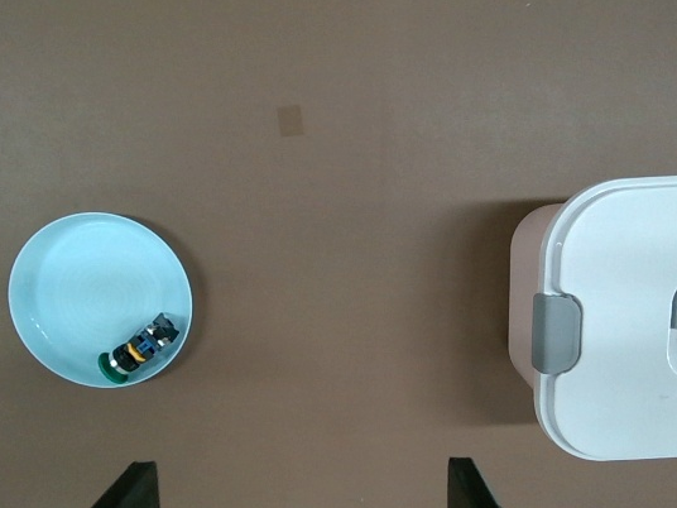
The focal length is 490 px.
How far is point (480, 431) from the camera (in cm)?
56.5
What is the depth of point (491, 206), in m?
0.52
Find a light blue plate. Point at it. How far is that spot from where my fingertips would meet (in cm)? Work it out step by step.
Where the fingertips would meet: at (306, 468), depth ≈ 16.4 cm
Light blue plate: at (94, 277), depth ≈ 51.3 cm
Ahead = object depth - fingertip depth = 51.3 - 16.4 = 34.9 cm
Right of the fingertips ≈ -24.6 cm
Down from the fingertips ≈ -6.9 cm
Distance = √(ahead² + right² + down²) = √(34.9² + (-24.6)² + (-6.9)²) = 43.3 cm
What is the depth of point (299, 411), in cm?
55.1
